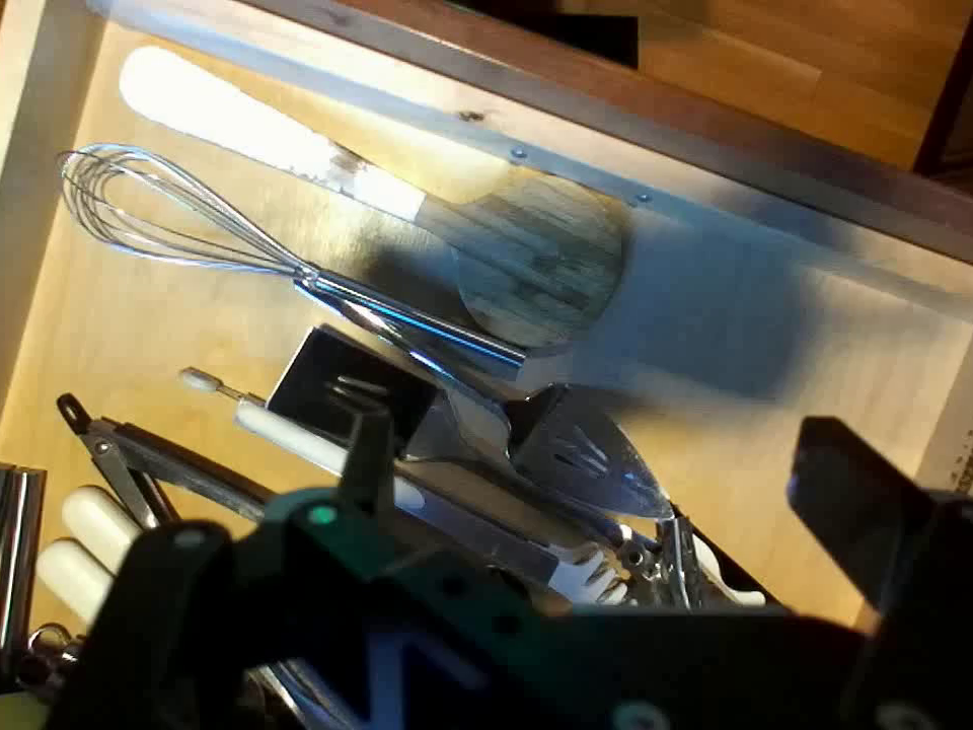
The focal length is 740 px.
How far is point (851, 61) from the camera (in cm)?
128.1
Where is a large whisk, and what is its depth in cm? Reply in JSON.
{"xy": [102, 163], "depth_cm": 43.0}
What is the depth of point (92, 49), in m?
0.42
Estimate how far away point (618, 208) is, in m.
0.45
